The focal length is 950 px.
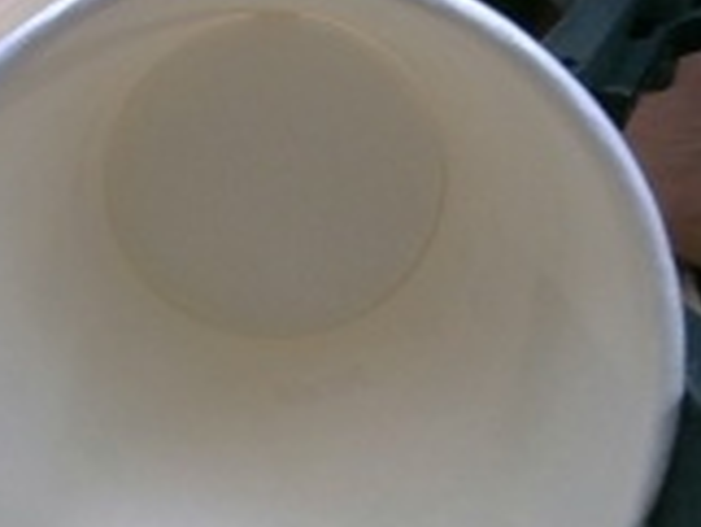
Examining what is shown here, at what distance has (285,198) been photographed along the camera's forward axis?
5.40 inches

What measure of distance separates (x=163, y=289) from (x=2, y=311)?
0.052 metres

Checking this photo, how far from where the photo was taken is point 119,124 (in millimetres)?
133

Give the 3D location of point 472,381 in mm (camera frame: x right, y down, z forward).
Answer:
(12, 13, 106)

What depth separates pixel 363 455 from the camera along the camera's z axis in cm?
11.1

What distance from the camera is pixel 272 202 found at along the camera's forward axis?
138 mm

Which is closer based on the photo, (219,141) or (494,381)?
(494,381)

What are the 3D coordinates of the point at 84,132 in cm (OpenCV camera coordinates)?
(-3.4, -1.7, 11.9)

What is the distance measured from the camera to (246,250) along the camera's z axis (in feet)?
0.467

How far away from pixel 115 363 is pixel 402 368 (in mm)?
37

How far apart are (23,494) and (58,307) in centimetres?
2.9

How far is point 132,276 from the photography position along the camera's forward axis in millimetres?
143

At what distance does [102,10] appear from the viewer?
69 millimetres

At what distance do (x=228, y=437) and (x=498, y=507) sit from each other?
39 mm

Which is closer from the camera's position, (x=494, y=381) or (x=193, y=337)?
(x=494, y=381)

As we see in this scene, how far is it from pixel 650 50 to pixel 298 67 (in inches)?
2.94

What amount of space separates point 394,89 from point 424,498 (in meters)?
0.051

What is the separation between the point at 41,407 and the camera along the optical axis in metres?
0.100

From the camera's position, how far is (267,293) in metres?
0.146

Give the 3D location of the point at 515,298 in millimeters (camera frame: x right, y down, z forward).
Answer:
(16, 4, 104)
